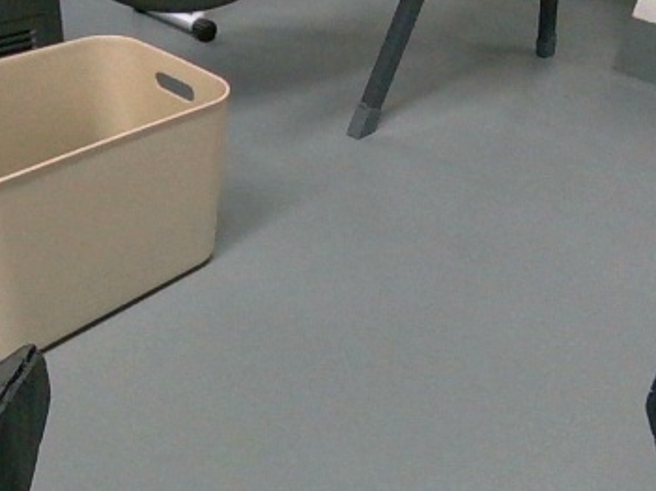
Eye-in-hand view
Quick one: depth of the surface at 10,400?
84 millimeters

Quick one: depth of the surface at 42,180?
717 millimeters

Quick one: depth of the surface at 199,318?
928 millimeters

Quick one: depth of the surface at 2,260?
734 millimeters

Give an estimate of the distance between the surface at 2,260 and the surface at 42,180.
94 millimeters

